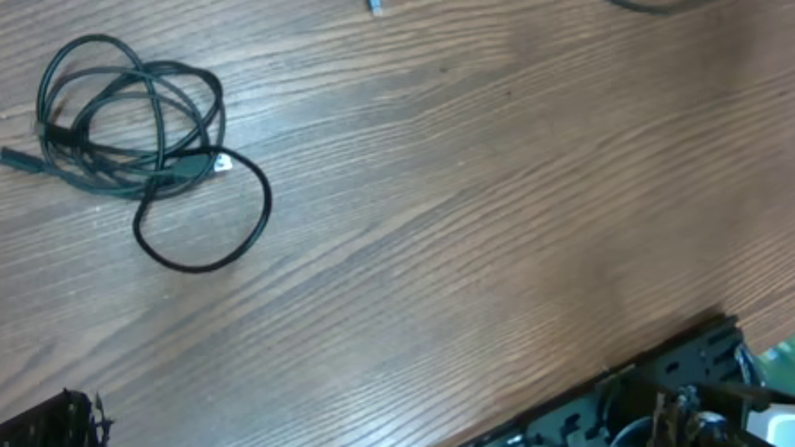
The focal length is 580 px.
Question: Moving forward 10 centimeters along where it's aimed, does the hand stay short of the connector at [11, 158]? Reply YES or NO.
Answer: YES

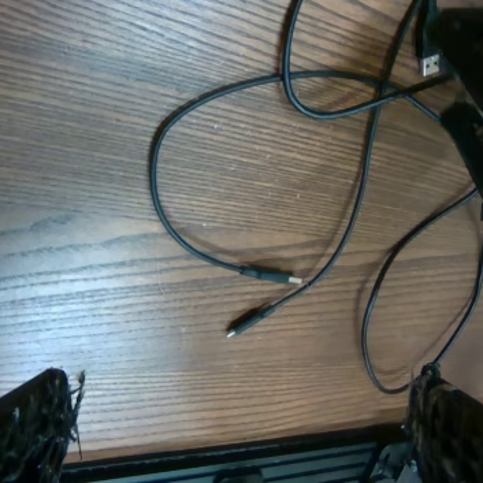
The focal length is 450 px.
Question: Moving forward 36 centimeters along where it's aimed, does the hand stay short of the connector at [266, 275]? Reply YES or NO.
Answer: NO

